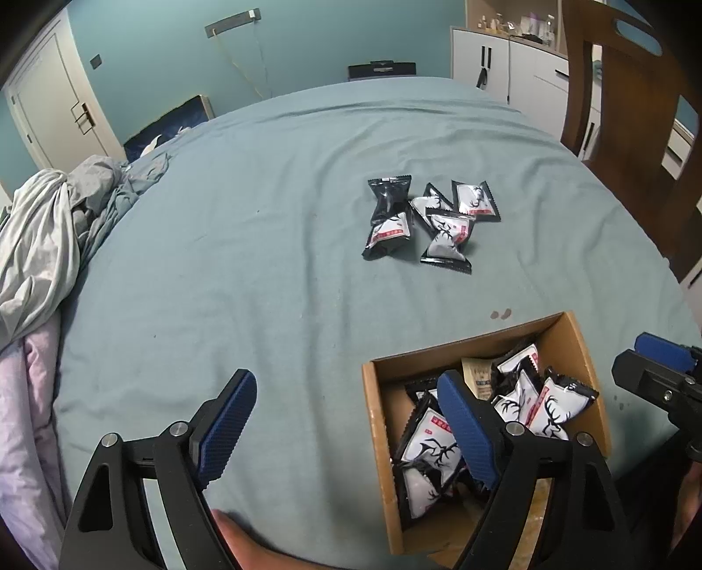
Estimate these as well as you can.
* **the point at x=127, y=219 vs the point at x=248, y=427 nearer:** the point at x=248, y=427
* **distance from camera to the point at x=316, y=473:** 19 cm
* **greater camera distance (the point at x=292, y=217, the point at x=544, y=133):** the point at x=544, y=133
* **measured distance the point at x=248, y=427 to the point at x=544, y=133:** 81 cm
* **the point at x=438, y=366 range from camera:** 20 cm
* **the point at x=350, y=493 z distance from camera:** 18 cm
